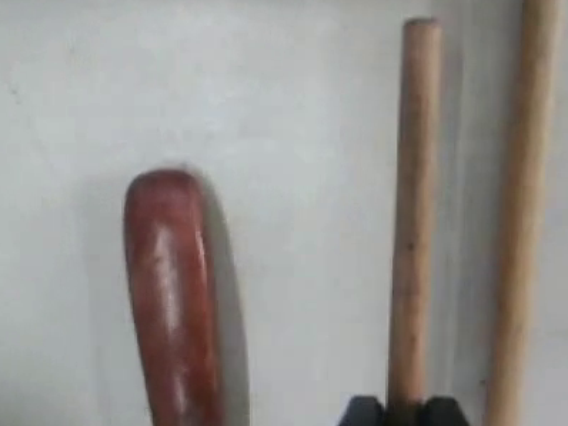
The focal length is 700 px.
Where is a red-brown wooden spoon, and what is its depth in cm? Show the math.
Location: (171, 279)
Opposite edges: (145, 371), (218, 362)
Size in the image = sqrt((218 - 145)^2 + (371 - 362)^2) = 74 px
Actual size: about 1.3 cm
Depth = focal length * actual size / size in the image = 700 * 1.3 / 74 = 12.3 cm
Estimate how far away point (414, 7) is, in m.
0.12
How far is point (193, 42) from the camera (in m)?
0.12
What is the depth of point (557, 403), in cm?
14.5
